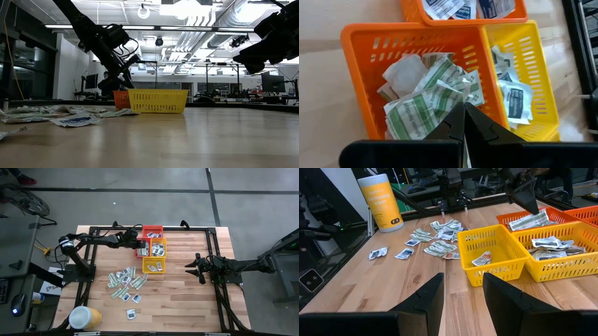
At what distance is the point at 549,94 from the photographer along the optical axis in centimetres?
21.4

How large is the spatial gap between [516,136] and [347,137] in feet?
0.42

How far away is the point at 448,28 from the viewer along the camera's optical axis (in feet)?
0.41

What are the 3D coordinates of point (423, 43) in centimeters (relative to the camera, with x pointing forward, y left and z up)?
(13.1, 2.3, 3.6)

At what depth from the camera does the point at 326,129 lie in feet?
0.38

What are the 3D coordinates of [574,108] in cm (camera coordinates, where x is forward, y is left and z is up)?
(39.4, -32.7, -6.1)

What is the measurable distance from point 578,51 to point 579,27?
0.07 metres

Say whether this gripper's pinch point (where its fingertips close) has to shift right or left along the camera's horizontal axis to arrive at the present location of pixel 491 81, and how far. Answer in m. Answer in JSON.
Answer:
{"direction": "right", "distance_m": 0.030}

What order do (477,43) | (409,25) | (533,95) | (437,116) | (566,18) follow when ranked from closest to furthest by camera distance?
(409,25) < (437,116) < (477,43) < (533,95) < (566,18)

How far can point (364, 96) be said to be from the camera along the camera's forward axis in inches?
3.34

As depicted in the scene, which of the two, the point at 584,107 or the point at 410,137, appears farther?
the point at 584,107

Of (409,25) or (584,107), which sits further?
(584,107)

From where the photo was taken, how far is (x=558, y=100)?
35.1cm

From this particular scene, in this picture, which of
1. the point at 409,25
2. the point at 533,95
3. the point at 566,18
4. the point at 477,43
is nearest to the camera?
the point at 409,25

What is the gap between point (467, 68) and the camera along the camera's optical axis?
159 mm

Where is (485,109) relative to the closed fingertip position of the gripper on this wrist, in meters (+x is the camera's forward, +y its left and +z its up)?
(0.046, -0.026, -0.006)

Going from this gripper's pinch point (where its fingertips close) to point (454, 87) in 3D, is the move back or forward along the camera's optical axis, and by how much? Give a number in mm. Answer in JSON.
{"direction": "forward", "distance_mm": 23}

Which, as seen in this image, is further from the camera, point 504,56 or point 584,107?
point 584,107

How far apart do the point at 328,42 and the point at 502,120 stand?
0.17 m

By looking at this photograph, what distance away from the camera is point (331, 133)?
0.12 m

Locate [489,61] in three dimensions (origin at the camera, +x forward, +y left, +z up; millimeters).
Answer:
(145, -38, 23)

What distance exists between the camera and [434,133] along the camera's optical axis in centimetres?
6.3

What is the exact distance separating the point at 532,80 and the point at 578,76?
332 millimetres

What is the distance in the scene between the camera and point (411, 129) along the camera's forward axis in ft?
0.37

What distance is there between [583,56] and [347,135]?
566 millimetres

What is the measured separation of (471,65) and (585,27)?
0.52 metres

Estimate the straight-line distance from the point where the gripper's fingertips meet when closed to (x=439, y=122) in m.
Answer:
0.03
